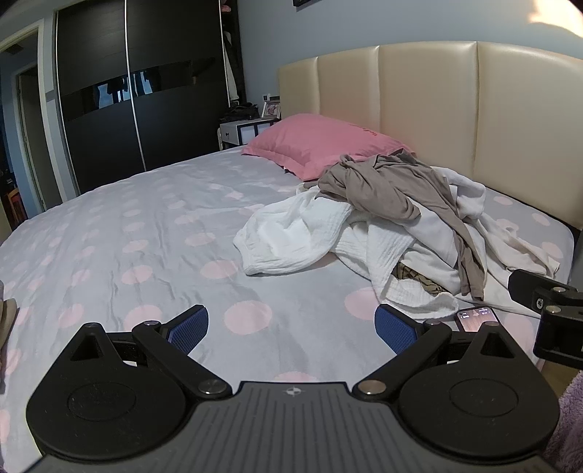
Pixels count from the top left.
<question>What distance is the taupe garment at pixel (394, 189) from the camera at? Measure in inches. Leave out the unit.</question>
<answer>17</answer>
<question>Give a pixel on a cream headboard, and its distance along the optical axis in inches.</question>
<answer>(437, 109), 32 in</answer>
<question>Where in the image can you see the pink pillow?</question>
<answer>(321, 142)</answer>
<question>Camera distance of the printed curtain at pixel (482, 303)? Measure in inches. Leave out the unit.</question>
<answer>Not in frame</answer>
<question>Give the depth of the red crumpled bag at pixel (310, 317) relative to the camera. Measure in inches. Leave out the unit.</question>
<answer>No red crumpled bag visible</answer>
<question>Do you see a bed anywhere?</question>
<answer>Yes</answer>
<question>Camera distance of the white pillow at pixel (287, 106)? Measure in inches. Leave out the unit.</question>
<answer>Not found</answer>
